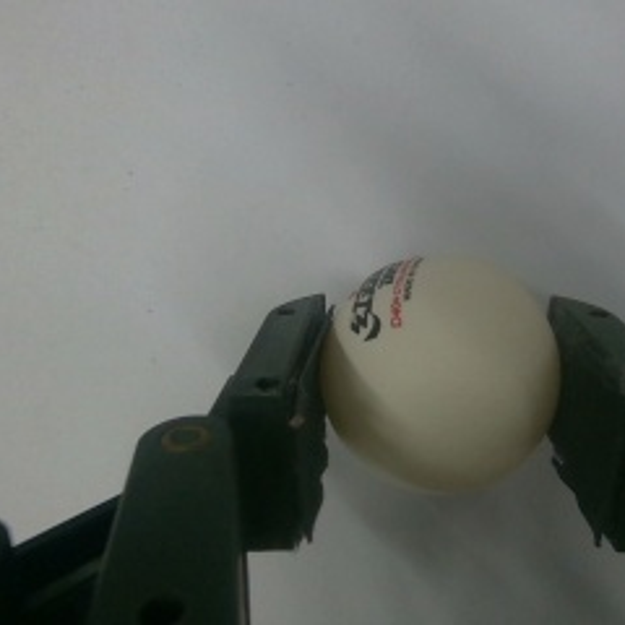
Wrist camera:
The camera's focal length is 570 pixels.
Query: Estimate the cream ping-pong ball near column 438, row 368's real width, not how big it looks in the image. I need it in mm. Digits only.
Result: 32
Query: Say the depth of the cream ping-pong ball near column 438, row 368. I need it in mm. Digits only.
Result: 69
